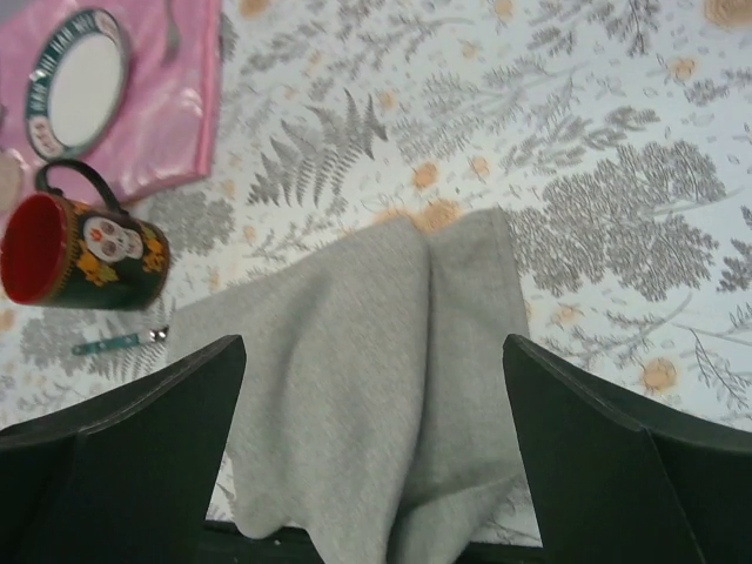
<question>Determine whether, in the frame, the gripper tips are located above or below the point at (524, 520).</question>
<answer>above</answer>
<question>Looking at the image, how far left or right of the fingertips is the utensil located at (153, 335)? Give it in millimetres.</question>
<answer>239mm to the left</answer>
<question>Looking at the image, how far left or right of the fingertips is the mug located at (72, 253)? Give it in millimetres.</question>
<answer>264mm to the left</answer>
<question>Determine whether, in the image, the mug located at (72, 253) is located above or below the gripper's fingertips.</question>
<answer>above</answer>
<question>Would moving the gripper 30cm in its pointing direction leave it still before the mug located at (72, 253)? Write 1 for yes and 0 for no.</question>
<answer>0</answer>
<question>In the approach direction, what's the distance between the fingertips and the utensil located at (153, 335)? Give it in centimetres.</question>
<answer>19.5cm</answer>
